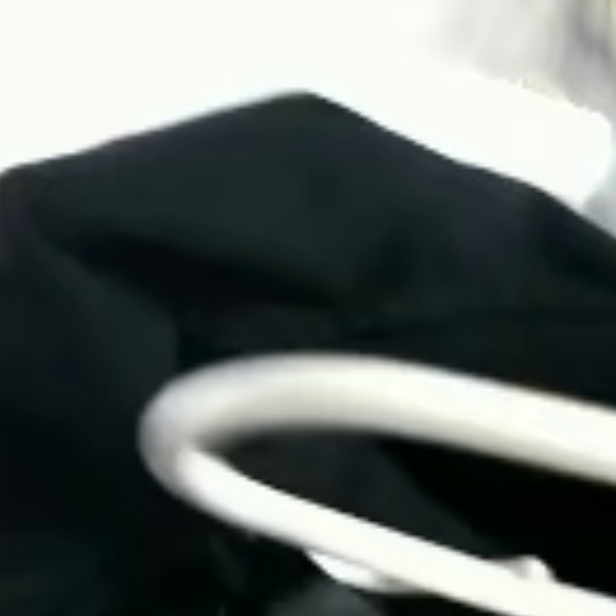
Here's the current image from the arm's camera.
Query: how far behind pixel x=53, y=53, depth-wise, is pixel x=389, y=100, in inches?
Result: 3.9 inches.
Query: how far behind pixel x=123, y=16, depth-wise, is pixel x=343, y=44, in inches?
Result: 2.6 inches.
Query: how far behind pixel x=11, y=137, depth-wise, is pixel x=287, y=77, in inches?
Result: 3.0 inches.
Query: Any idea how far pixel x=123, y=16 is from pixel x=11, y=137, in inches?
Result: 2.5 inches.
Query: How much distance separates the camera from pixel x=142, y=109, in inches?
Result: 15.9 inches.
